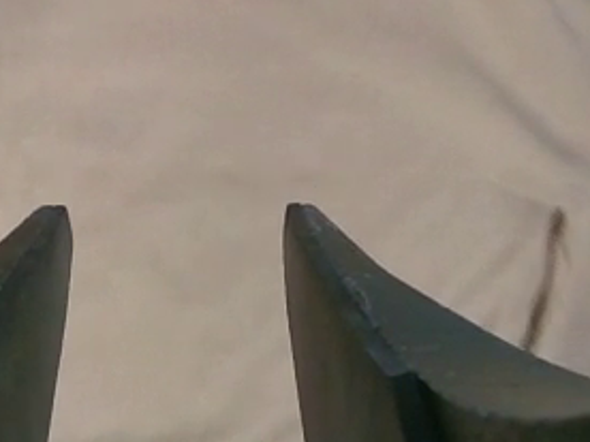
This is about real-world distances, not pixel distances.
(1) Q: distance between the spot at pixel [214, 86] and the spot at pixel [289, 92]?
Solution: About 0.034 m
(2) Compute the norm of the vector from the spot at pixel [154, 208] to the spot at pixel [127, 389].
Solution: About 0.065 m
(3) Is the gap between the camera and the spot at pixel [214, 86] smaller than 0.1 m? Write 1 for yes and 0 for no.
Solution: 0
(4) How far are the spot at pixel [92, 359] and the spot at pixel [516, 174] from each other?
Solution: About 0.233 m
